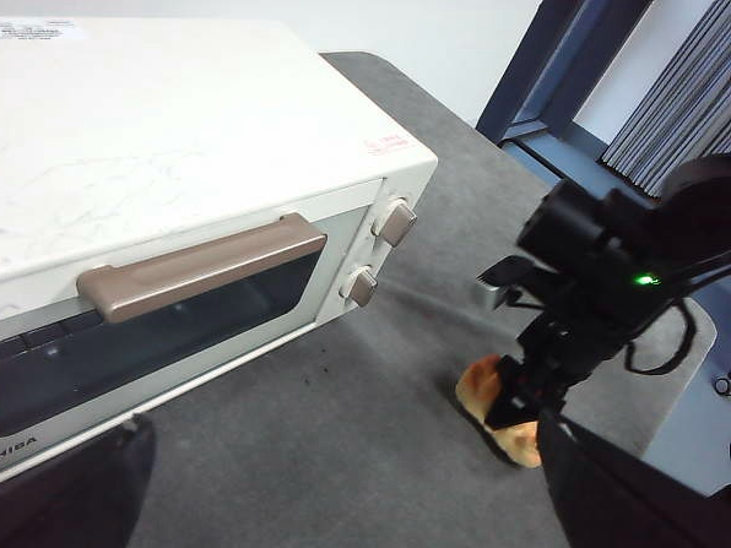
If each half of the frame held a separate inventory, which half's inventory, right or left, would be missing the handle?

right

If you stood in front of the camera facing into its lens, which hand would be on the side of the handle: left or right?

right

